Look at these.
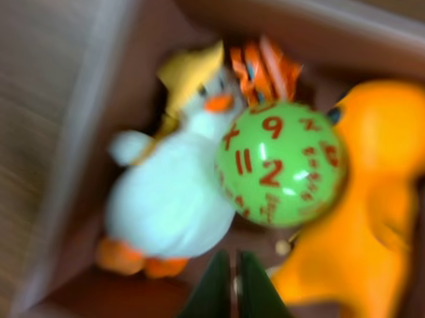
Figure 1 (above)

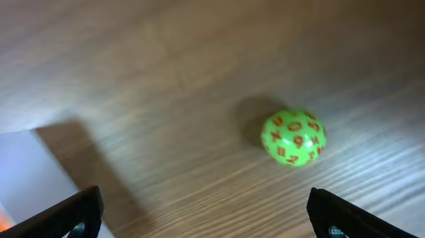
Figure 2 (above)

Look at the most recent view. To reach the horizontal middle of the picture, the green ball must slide left.
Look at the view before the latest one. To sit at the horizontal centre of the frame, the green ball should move left.
